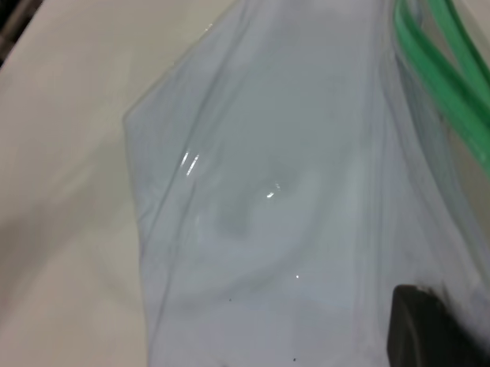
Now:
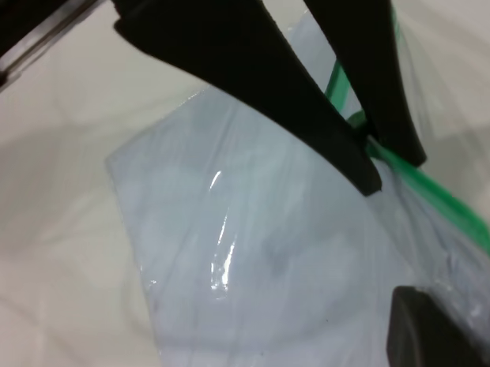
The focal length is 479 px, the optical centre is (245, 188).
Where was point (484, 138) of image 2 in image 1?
[479, 26]
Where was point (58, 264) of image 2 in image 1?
[78, 313]
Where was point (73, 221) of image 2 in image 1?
[86, 265]
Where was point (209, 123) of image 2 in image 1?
[192, 125]
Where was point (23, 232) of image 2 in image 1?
[47, 290]
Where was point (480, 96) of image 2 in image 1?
out of view
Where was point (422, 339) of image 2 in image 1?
on the gripper
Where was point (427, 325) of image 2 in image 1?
on the gripper
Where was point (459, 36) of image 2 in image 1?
out of view
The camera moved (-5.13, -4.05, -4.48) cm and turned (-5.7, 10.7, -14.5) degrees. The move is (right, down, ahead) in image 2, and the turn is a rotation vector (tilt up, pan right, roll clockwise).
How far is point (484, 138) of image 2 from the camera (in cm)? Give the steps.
Same point in image 1: (479, 26)
Lens distortion: small
With the camera's turn undone = (479, 26) rotated by (5.7, -10.7, 14.5) degrees = (419, 37)
Shift in y = 37 - 138 = -101 px
Pixels from centre = 37 - 188 = -151 px
Depth = (focal length · move down - pixels from centre · move ahead) / shift = (479 · (-4.05) - (-151) · (-4.48)) / (-101) = (-1939.95 - 676.48) / (-101) = -2616.43 / (-101) = 25.9 cm
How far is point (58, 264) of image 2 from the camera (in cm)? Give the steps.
Same point in image 1: (78, 313)
Lens distortion: small
With the camera's turn undone = (78, 313) rotated by (5.7, -10.7, 14.5) degrees = (-49, 212)
Shift in x = -49 - 58 = -107 px
Pixels from centre = -49 - 245 = -294 px
Depth = (focal length · move right - pixels from centre · move ahead) / shift = (479 · (-5.13) - (-294) · (-4.48)) / (-107) = (-2457.27 - 1317.12) / (-107) = -3774.39 / (-107) = 35.3 cm
